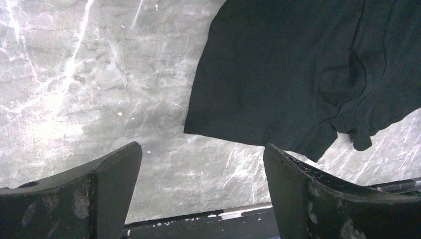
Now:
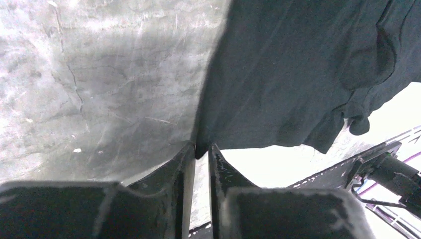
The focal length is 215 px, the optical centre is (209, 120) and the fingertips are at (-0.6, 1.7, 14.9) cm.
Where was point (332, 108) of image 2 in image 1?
[320, 120]
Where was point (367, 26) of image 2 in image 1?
[336, 48]
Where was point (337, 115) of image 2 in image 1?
[327, 127]
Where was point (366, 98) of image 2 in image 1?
[356, 112]
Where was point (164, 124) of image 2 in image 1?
[176, 107]
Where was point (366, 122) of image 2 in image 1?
[365, 138]
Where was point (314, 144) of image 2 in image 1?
[305, 152]
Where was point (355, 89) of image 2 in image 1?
[339, 103]
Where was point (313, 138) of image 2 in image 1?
[303, 146]
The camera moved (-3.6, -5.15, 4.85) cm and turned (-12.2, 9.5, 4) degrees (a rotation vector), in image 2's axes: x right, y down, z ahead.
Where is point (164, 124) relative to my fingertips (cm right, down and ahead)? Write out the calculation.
Match in image 1: (176, 107)
Lens distortion: small
Corrected for the turn = (176, 107) rotated by (12.2, -9.5, -4) degrees = (134, 62)
Shift in y = 62 - 124 = -62 px
Pixels from centre = 62 - 120 = -58 px
Depth = (focal length × move down - pixels from centre × move ahead) / shift = (215 × (-5.15) - (-58) × 4.85) / (-62) = (-1107.25 - (-281.3)) / (-62) = -825.95 / (-62) = 13.3 cm
Right of the camera = (x - centre x) × depth / focal length = (164 - 209) × 13.3 / 215 = -2.8 cm
Down from the camera = (y - centre y) × depth / focal length = (124 - 120) × 13.3 / 215 = 0.2 cm
From the fingertips = (right, down, depth) - fingertips = (-2.8, 0.2, 13.3) - (-0.6, 1.7, 14.9) = (-2.2, -1.5, -1.6) cm
Between the fingers? no
